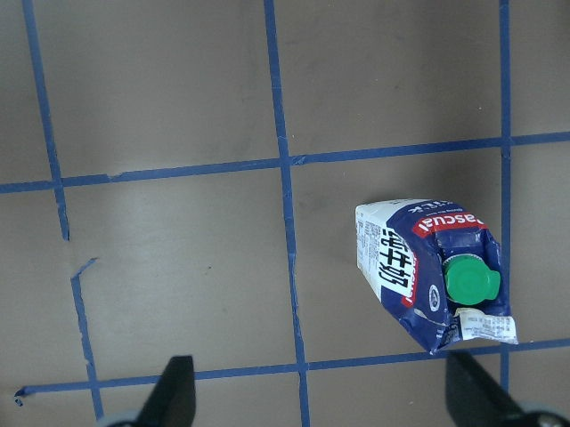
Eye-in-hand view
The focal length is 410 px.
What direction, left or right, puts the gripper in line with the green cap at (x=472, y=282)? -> Right.
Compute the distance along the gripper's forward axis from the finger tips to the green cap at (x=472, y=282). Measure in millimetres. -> Around 108 mm.
